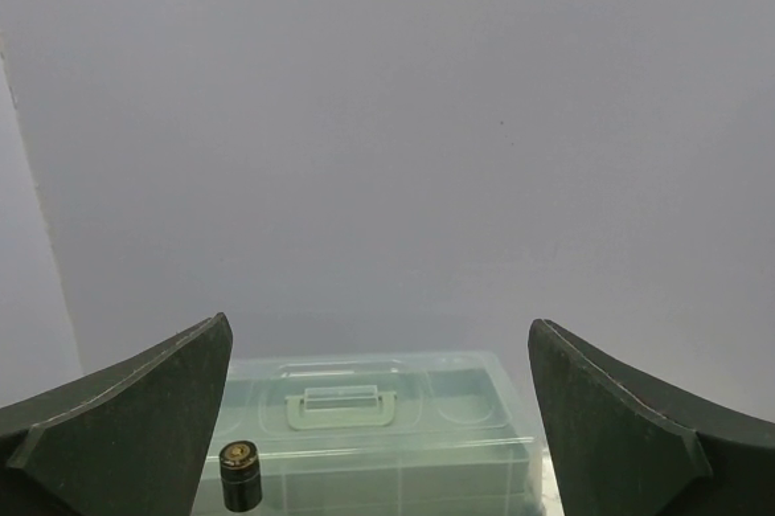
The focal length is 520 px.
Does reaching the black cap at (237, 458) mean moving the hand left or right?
left
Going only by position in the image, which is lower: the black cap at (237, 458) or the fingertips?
the black cap at (237, 458)
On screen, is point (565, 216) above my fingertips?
yes
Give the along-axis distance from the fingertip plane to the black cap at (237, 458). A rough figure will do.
around 2 inches
